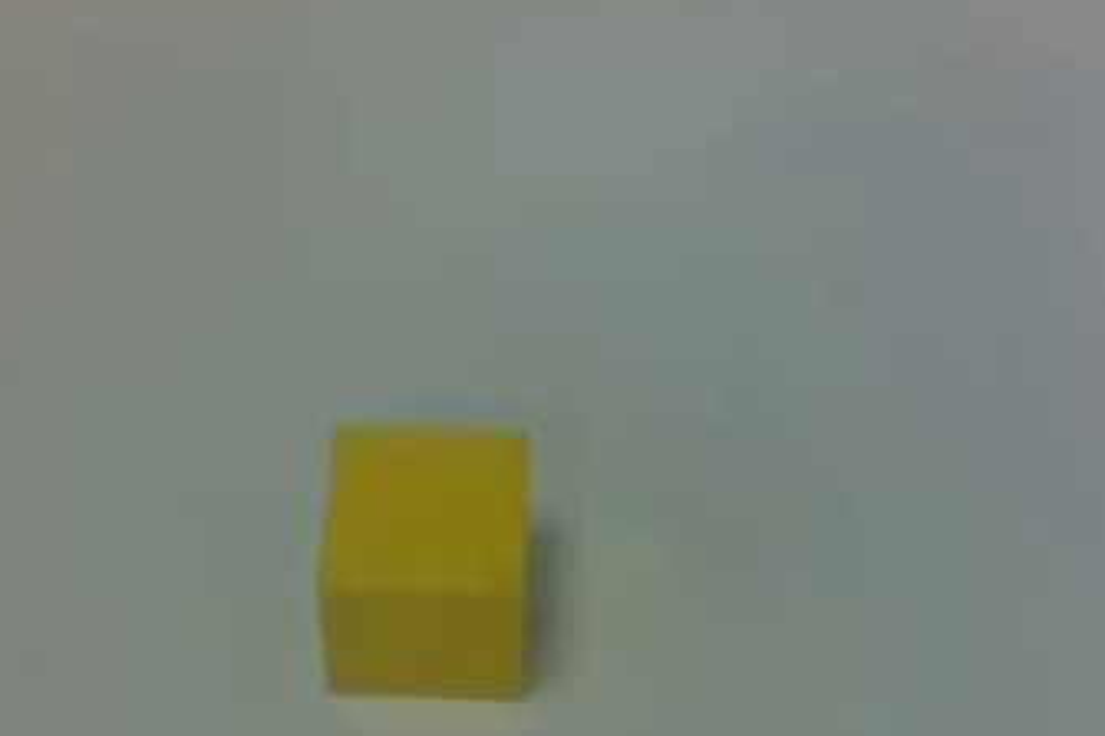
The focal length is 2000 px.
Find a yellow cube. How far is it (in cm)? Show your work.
Pixel: (423, 552)
Edge pixels: (423, 430), (423, 694)
Size in the image = 694 - 430 = 264 px
Actual size: about 5.3 cm
Depth = focal length * actual size / size in the image = 2000 * 5.3 / 264 = 40.2 cm
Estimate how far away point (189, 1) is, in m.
0.539
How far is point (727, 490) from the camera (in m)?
0.441
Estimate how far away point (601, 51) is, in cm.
53.2
